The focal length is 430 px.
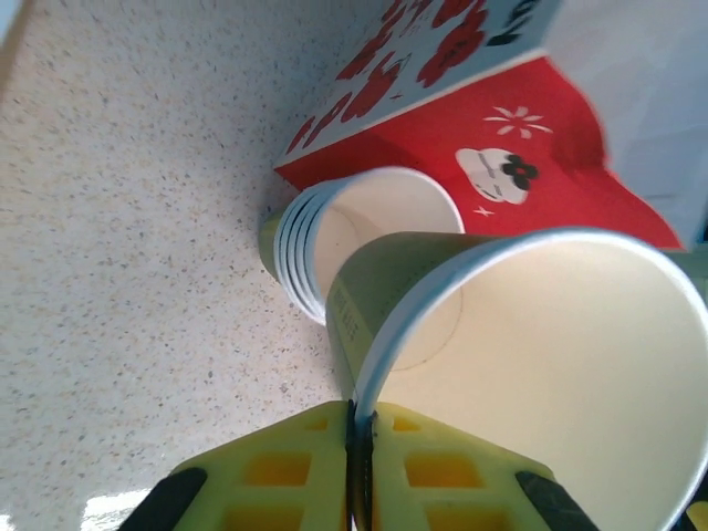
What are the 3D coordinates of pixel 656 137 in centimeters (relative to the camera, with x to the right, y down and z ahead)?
(15.4, -6.5, 21.6)

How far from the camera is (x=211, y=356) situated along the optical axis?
342 millimetres

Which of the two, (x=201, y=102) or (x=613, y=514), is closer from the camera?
(x=613, y=514)

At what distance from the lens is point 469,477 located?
6.6cm

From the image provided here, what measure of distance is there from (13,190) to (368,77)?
0.803ft

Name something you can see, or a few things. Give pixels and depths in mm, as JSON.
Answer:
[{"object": "cup", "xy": [553, 365], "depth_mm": 136}]

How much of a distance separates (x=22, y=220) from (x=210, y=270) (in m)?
0.125

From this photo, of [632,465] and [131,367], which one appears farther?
[131,367]

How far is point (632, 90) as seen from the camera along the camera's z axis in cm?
24.5

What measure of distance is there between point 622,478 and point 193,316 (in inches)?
11.68

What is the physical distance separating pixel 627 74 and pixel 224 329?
1.073 feet

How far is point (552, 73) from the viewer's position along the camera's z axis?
0.135 metres

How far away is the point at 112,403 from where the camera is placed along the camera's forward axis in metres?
0.311

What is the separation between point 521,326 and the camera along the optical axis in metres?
0.147

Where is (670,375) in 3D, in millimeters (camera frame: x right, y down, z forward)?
(77, 27, 104)

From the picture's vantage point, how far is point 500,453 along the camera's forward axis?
0.220 ft

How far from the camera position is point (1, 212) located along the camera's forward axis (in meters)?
0.277

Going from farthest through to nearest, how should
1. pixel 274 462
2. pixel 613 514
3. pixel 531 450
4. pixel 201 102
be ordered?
pixel 201 102 > pixel 531 450 > pixel 613 514 > pixel 274 462
